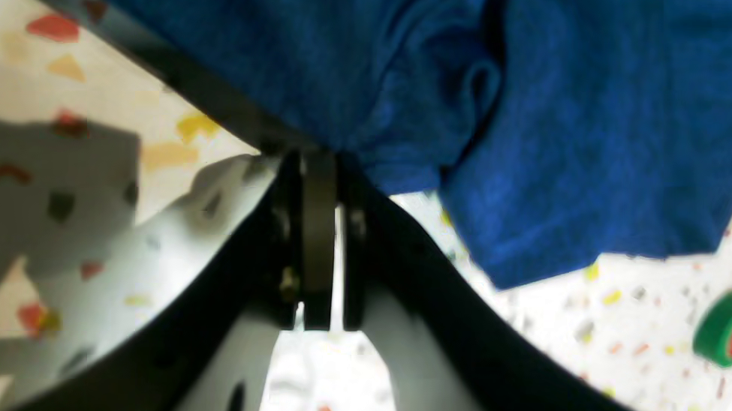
I'm trying to tell which is farther from the camera, the t-shirt at (522, 97) or the green tape roll at (730, 325). The green tape roll.
Guess how far point (559, 280) is from the lens. Roughly is fine. Spell it out. Twenty-one centimetres.
Figure out whether point (41, 367) or point (592, 370) is nearer the camera. Point (41, 367).
What depth would a depth sensor at the camera report for point (598, 310)? Roughly is fine. Spell it out. Twenty-three centimetres.
Let me know the depth of point (302, 117). Roughly is fine. Spell it out. Thirteen centimetres.
Please report the distance between the lens and point (440, 364). Roughly is fine. Spell it out. Six centimetres.
